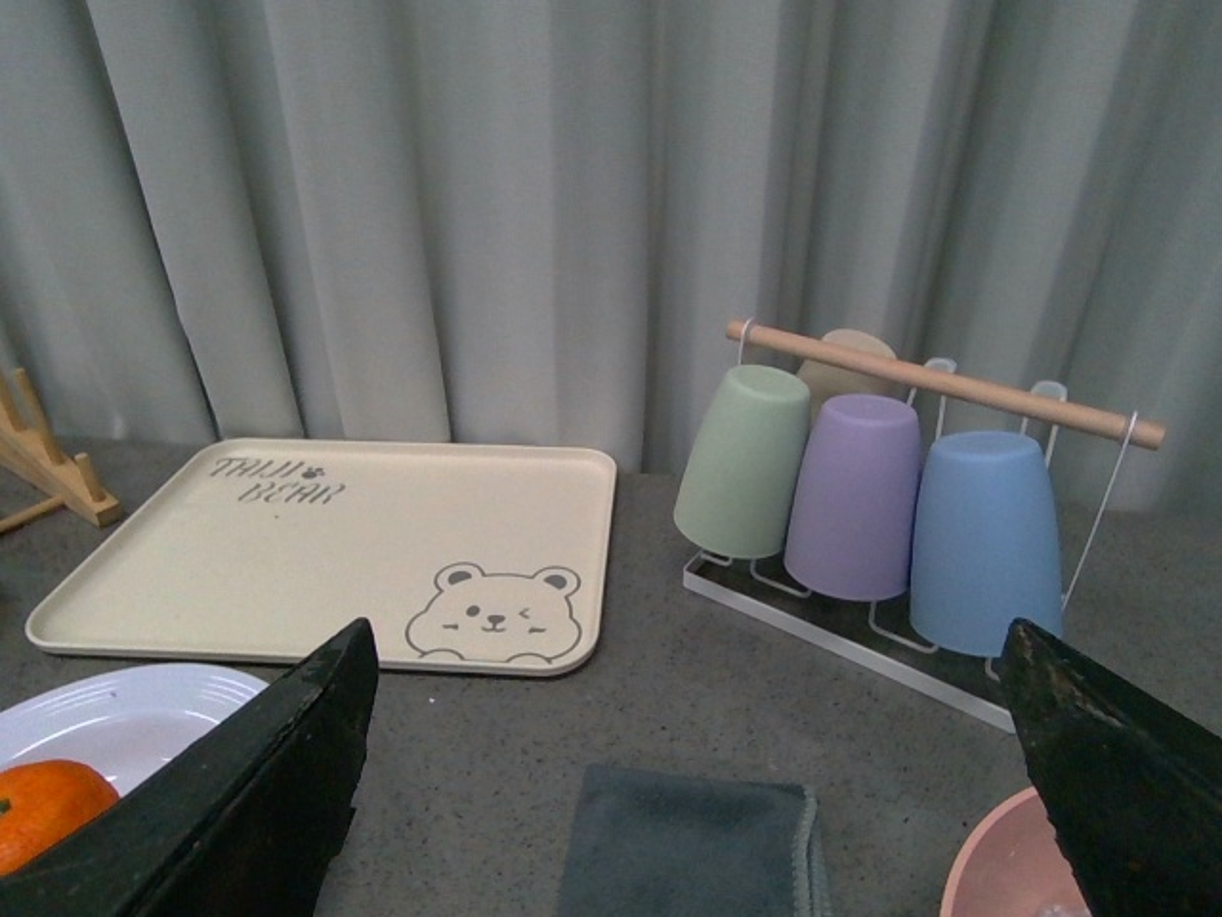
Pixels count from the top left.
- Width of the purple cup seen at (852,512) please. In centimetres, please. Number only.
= 6.5
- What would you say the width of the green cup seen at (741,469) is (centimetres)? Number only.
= 6.8
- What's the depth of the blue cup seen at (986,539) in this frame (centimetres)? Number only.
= 38.8
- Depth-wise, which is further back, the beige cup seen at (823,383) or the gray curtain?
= gray curtain
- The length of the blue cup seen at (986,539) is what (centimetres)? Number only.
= 11.8
